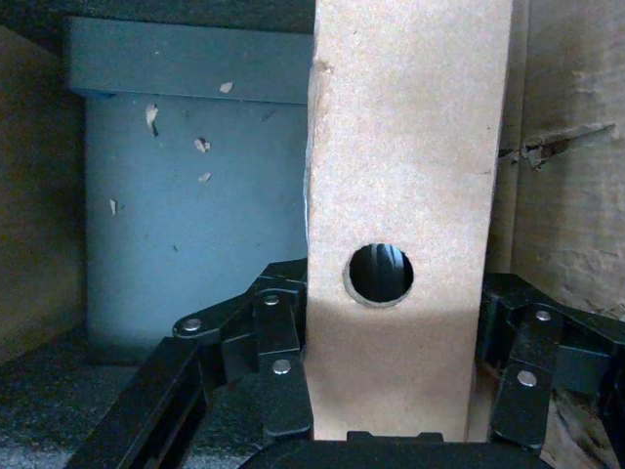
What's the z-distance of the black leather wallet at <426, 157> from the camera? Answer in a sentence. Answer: I don't see any black leather wallet in this image.
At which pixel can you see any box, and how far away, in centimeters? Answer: <405, 157>, 11.8 centimeters
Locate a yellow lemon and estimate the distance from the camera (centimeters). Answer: This image doesn't seem to have a yellow lemon in it.
